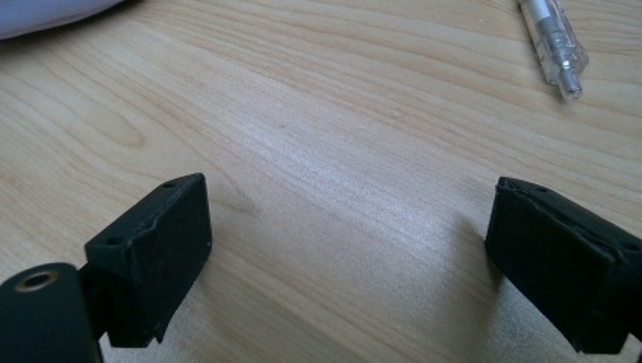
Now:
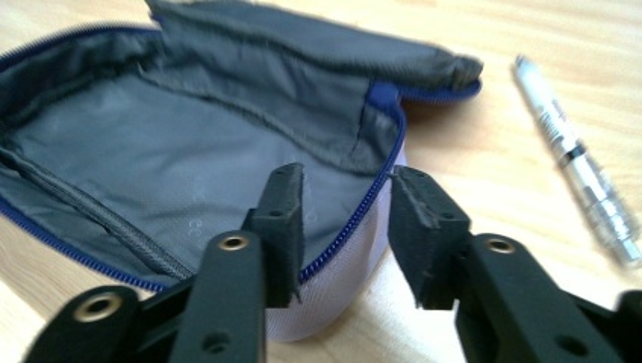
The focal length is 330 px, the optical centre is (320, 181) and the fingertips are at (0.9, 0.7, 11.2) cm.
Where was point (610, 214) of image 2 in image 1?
[558, 45]
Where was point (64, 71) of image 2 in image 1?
out of view
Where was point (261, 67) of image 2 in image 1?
out of view
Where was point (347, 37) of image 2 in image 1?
out of view
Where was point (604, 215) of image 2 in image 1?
[552, 47]
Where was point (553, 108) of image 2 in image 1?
out of view
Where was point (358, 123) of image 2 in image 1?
out of view
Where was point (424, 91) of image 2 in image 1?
out of view
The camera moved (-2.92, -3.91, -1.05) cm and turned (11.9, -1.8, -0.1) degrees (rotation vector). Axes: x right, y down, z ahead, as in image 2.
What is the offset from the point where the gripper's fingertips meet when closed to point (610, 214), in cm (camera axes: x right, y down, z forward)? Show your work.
Same point in image 1: (558, 45)
Lens distortion: small
With the camera's turn undone = (558, 45) rotated by (-11.9, 1.8, 0.1) degrees = (559, 118)
Shift in y = 118 − 214 = -96 px
Pixels from centre = 118 − 181 = -63 px
Depth = (focal length × move down − pixels from centre × move ahead) / shift = (330 × (-3.91) − (-63) × (-1.05)) / (-96) = (-1290.3 − 66.15) / (-96) = -1356.45 / (-96) = 14.1 cm
Right of the camera = (x − centre x) × depth / focal length = (610 − 320) × 14.1 / 330 = 12.4 cm
Down from the camera = (y − centre y) × depth / focal length = (214 − 181) × 14.1 / 330 = 1.4 cm
Offset = (right, down, depth) − fingertips = (12.4, 1.4, 14.1) − (0.9, 0.7, 11.2) = (11.5, 0.7, 2.9) cm
If I closed now, would that point be between the fingertips? no
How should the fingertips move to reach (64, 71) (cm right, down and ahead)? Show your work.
Same point in image 1: out of view, so can't triangulate
Estimated depth ≈ 20.3 cm
Right of the camera ≈ -15.9 cm
Down from the camera ≈ -6.8 cm
Offset = (right, down, depth) − fingertips = (-15.9, -6.8, 20.3) − (0.9, 0.7, 11.2) = (-16.8, -7.5, 9.1) cm
If I closed now, would that point be between the fingertips? no
